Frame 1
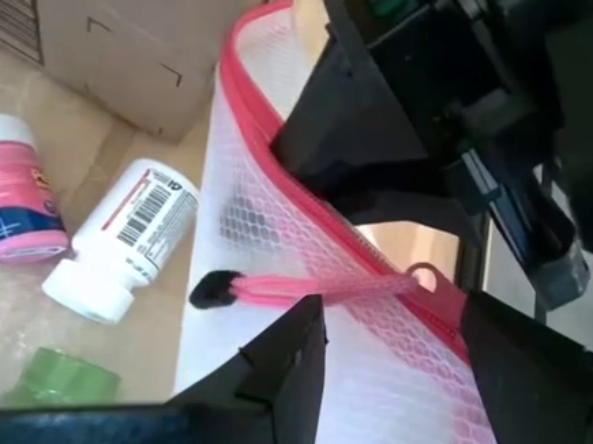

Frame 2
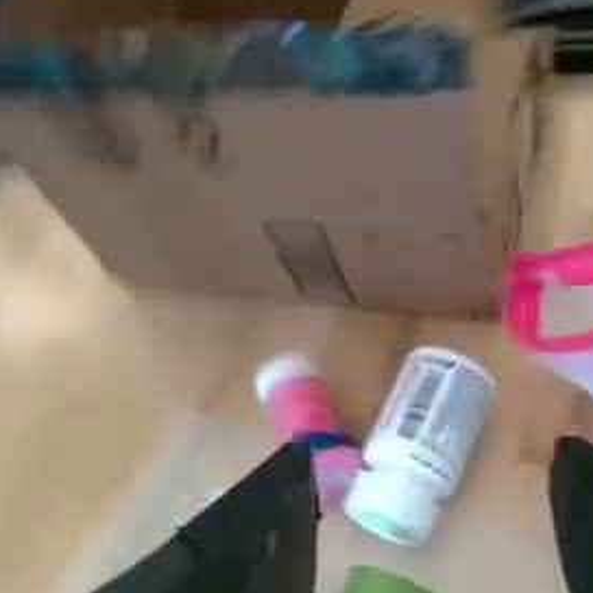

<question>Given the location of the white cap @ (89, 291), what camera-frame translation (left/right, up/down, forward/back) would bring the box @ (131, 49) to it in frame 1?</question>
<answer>20mm left, then 136mm down, then 6mm back</answer>
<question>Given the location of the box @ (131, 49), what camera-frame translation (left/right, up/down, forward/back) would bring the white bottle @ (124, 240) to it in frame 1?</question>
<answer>4mm right, then 108mm up, then 0mm back</answer>
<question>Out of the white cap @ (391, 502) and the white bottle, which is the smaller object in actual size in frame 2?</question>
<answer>the white cap</answer>
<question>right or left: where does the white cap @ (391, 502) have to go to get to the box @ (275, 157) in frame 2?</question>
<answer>left</answer>
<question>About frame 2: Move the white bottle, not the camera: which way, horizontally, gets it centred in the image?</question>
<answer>left</answer>
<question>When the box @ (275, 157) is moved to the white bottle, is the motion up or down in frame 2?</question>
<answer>down</answer>
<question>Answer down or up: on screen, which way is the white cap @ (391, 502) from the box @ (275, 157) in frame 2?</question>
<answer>down</answer>
